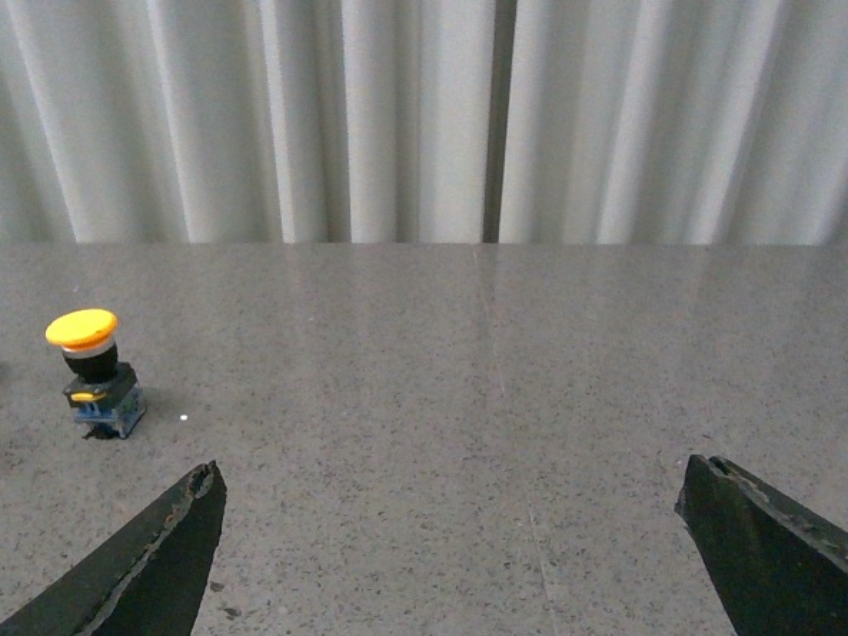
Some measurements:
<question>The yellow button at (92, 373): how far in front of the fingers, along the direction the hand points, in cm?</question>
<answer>21.0</answer>
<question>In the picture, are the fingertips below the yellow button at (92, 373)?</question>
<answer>yes</answer>
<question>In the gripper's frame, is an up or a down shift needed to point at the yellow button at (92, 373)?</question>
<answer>down</answer>
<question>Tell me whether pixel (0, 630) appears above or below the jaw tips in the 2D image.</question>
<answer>below</answer>
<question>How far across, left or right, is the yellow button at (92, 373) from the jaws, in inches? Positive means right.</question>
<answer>-7.4</answer>
